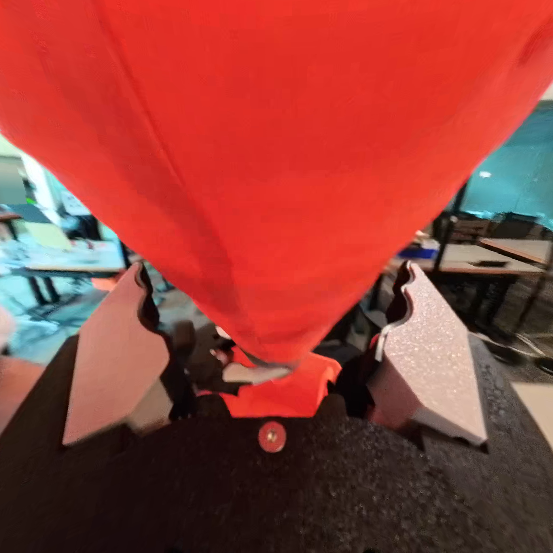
Input: Which one is deeper in the image, the red cloth seen at (269, 149) or the spot at (36, 295)?
Output: The spot at (36, 295)
Input: Tell me if the spot at (450, 165) is beyond 10 cm from the camera. (Y/N)
Output: N
Input: How far is the red cloth seen at (269, 149) to the spot at (263, 318)? A rough figure will do.
Output: Around 8 cm
Input: What's the z-distance of the spot at (488, 314) from the camera? A rough figure will do.
Output: Around 239 cm
Input: Looking at this photo, is the spot at (415, 324) farther from the camera than the spot at (263, 318)? (Y/N)
Output: N
